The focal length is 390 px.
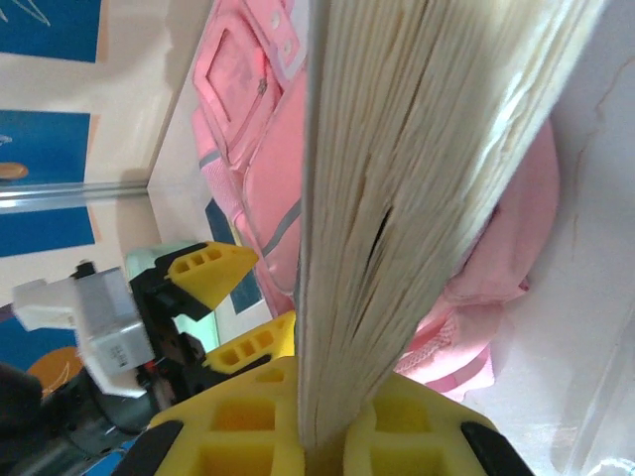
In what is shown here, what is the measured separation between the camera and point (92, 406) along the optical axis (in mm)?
233

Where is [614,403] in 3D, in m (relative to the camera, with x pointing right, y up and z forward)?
(0.174, -0.097, 0.223)

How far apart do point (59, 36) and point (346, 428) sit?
68.8 cm

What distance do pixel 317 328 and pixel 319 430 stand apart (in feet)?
0.060

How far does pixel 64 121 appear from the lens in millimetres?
704

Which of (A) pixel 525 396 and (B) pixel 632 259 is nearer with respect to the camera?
(B) pixel 632 259

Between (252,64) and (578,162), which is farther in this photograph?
(252,64)

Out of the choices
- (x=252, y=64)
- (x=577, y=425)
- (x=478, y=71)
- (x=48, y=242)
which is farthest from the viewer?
(x=48, y=242)

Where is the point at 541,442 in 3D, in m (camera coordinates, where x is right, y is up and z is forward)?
(0.155, -0.141, 0.262)

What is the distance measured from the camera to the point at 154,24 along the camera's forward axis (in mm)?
586

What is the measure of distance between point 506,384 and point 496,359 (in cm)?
1.8

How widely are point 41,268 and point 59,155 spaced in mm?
243

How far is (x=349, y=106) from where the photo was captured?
0.052m

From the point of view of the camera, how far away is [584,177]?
0.723 ft

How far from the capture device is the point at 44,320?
197 millimetres

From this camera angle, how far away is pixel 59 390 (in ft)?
0.808

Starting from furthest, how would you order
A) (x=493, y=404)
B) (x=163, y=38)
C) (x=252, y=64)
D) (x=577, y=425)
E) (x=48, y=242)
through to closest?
(x=48, y=242) > (x=163, y=38) > (x=252, y=64) > (x=493, y=404) > (x=577, y=425)

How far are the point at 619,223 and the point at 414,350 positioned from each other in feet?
0.457

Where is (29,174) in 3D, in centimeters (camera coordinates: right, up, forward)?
(-59.2, 13.0, 80.0)

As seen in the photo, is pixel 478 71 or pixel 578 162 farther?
pixel 578 162

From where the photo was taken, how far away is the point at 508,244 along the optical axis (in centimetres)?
22.6

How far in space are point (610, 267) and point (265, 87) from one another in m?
0.310

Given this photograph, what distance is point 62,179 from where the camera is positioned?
85.7cm
